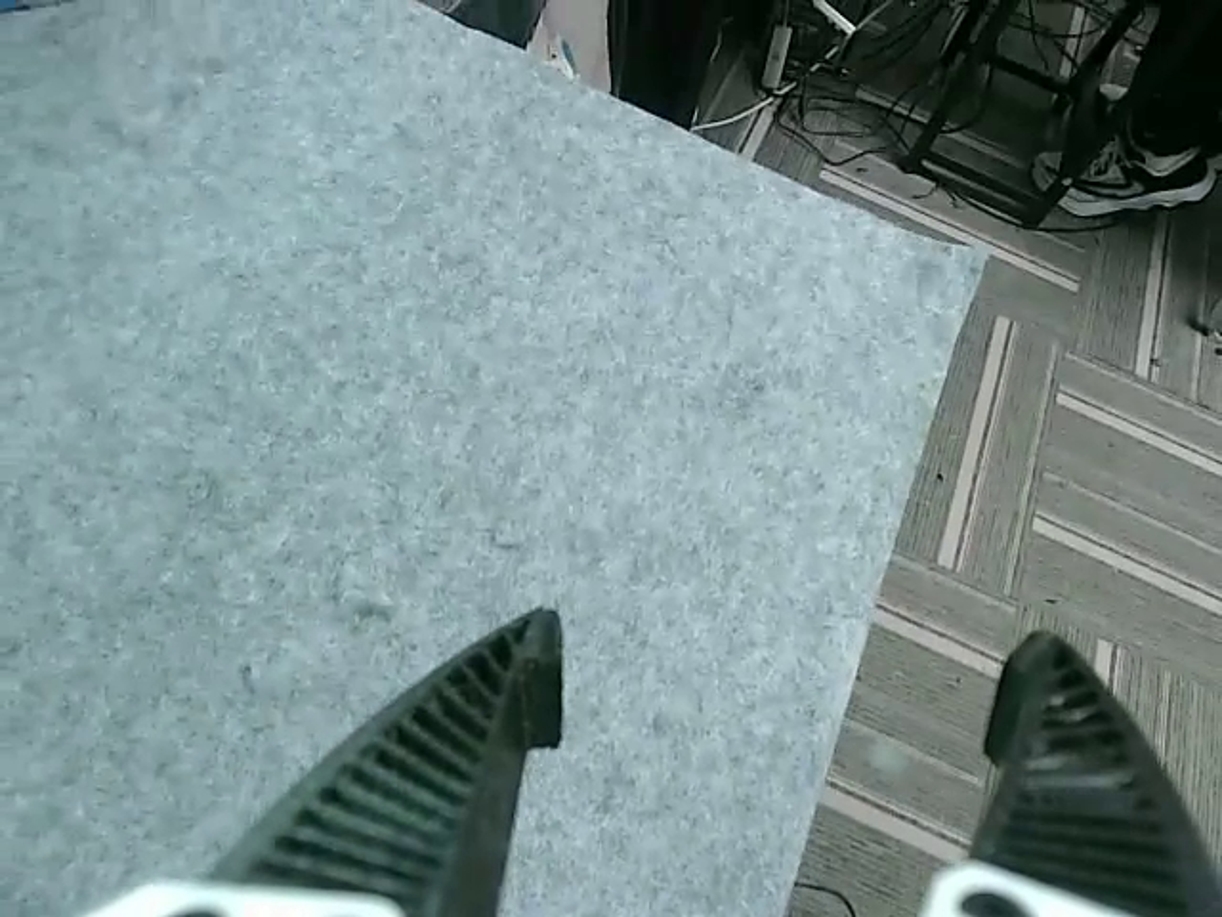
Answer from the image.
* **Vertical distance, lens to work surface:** 0.307 m
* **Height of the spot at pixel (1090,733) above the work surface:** 0.217 m
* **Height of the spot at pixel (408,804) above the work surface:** 0.210 m
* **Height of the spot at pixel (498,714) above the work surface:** 0.200 m
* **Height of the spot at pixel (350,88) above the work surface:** 0.000 m
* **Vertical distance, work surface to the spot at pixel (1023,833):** 0.224 m
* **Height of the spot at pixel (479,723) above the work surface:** 0.202 m
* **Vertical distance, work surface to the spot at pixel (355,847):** 0.213 m
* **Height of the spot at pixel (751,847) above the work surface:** 0.000 m
